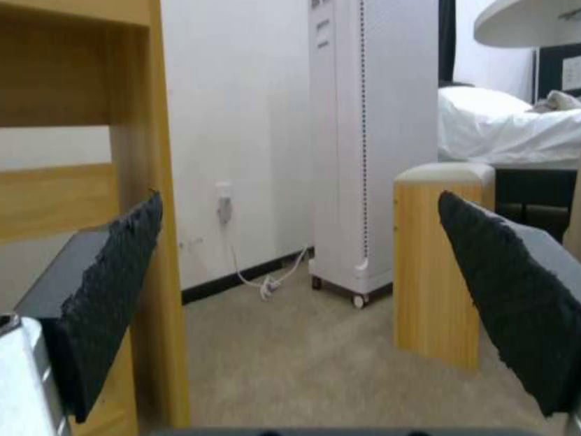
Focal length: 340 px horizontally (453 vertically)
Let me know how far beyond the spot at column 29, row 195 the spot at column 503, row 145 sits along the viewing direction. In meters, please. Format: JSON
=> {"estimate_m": 1.32}
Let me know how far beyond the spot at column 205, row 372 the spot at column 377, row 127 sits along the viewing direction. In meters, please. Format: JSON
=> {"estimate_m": 0.28}
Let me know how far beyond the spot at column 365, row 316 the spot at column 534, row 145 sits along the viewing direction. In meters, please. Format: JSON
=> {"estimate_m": 0.49}
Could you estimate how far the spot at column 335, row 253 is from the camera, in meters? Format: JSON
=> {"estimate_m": 1.40}
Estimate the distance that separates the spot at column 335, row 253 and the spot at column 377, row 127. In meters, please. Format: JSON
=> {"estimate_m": 0.41}
